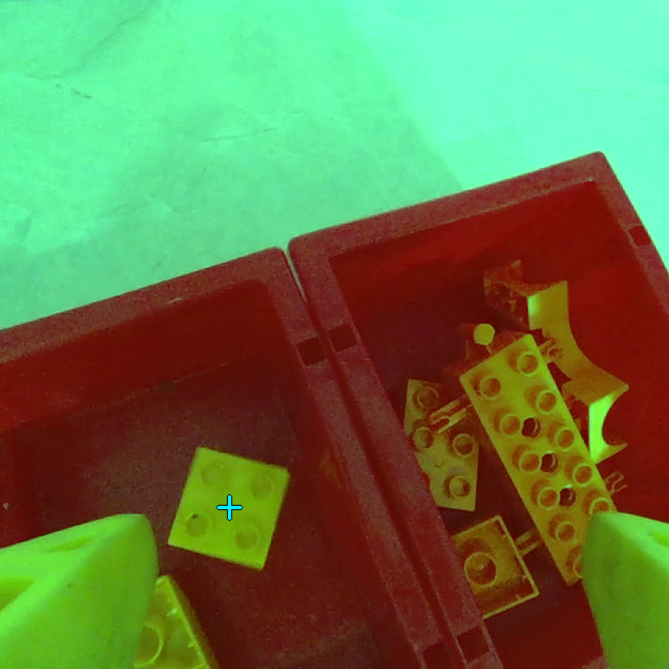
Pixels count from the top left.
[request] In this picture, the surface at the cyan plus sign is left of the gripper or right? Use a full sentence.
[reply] Compared with the jaws, the surface at the cyan plus sign is off to the left.
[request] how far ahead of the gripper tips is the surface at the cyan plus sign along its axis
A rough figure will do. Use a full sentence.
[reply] Along the tool axis, the surface at the cyan plus sign sits beyond the tool tip by 3 inches.
